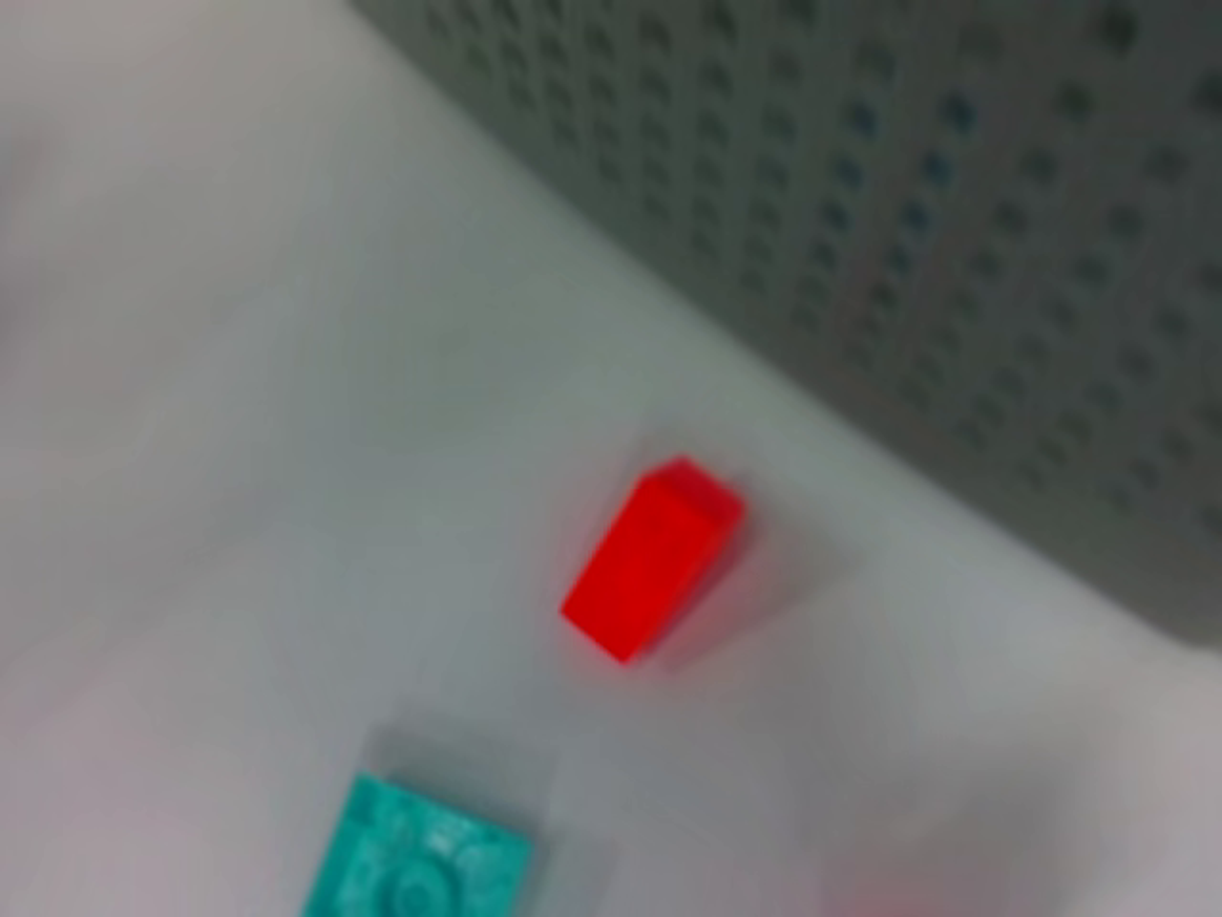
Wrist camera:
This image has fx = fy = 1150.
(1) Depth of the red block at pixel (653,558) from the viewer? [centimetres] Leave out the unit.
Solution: 19.8
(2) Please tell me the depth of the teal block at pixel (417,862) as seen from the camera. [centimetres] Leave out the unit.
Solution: 19.5
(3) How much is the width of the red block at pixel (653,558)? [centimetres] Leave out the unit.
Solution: 1.7
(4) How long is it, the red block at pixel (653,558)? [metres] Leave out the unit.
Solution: 0.036
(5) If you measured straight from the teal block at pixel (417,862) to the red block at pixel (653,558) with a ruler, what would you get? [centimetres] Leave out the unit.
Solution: 6.4
